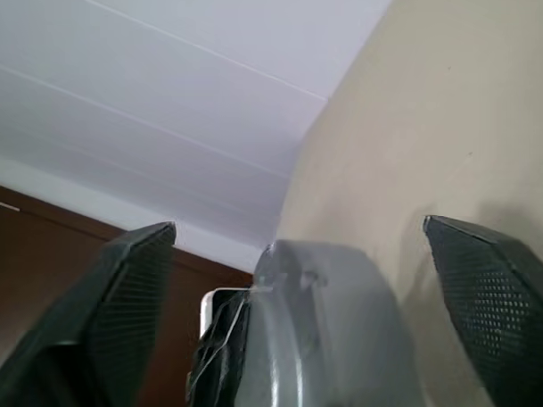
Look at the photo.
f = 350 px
**Which one is farther, camera-wise: the surface at (x=116, y=108) or the surface at (x=529, y=259)?**
surface at (x=116, y=108)

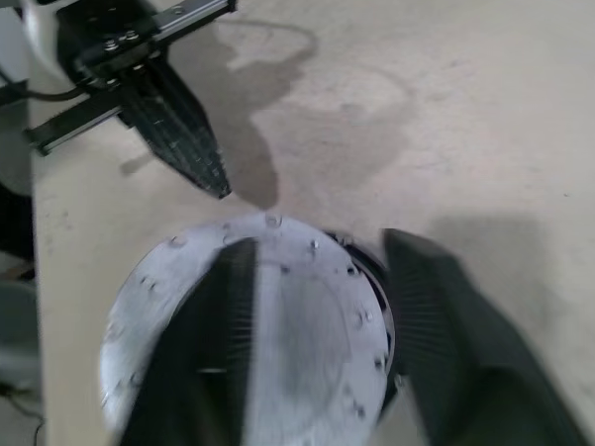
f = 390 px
**Which one is farther, camera-wise: the lid seen at (x=300, y=340) or the surface at (x=58, y=6)?**
surface at (x=58, y=6)

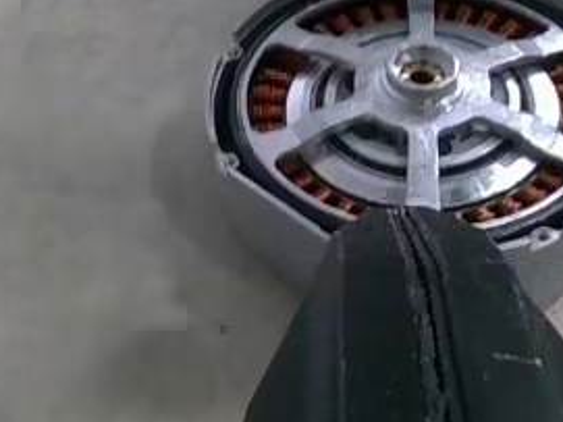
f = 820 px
**Which one is farther, camera-wise: the surface at (x=534, y=233) or the surface at (x=412, y=44)?**
surface at (x=412, y=44)

